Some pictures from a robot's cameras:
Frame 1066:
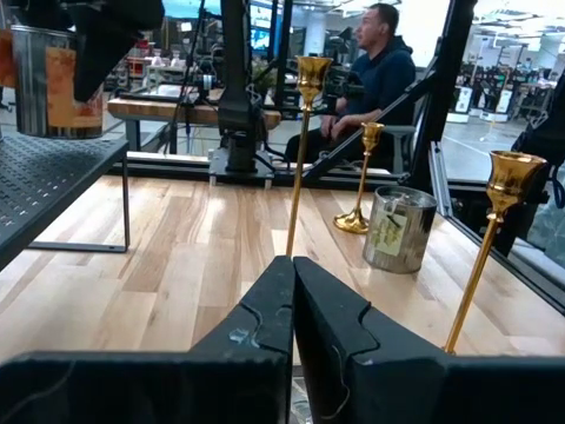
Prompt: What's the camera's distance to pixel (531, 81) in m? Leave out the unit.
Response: 3.302

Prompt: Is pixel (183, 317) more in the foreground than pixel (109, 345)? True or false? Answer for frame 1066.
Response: false

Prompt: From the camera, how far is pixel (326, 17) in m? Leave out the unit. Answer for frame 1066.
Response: 2.723

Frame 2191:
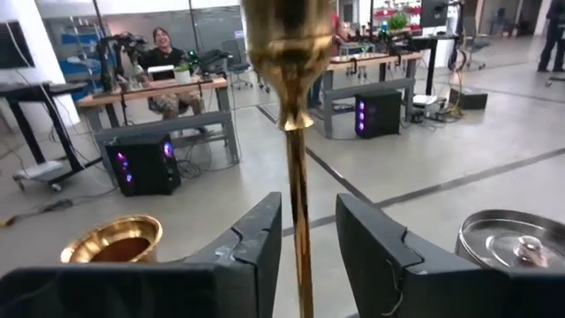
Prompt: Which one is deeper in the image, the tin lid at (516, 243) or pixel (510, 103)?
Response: pixel (510, 103)

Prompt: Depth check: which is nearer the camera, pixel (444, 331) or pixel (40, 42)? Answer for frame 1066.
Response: pixel (40, 42)

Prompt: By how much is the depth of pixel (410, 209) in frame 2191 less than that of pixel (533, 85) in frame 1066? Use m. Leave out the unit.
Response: 1.138

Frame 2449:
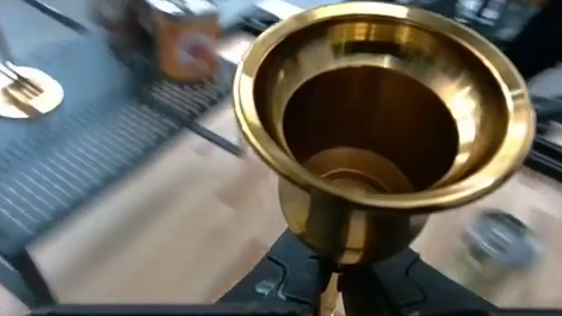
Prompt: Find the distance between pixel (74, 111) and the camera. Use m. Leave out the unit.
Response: 0.403

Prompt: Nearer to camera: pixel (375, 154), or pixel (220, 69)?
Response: pixel (375, 154)

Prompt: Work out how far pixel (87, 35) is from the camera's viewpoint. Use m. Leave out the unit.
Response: 0.494

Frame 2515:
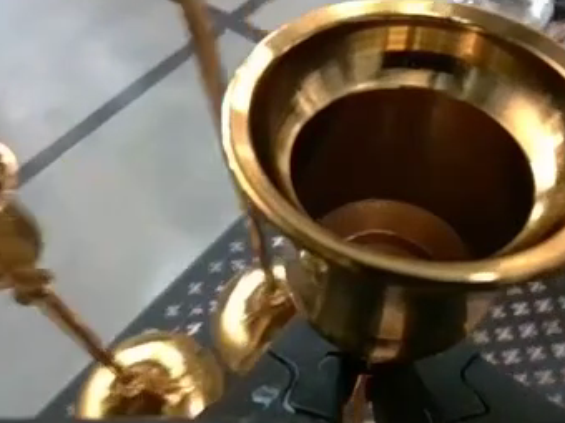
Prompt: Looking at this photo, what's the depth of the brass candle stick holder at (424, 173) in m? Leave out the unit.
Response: 0.092

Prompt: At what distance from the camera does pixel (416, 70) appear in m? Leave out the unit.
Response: 0.086

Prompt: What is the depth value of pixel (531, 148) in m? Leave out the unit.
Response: 0.080

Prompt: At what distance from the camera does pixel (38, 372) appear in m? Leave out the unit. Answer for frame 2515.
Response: 1.384

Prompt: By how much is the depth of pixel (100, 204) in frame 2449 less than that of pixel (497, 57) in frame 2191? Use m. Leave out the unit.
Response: 4.916

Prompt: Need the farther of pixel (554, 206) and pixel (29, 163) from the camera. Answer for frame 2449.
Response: pixel (554, 206)

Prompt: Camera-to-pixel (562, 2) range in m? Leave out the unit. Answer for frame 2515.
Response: 0.606

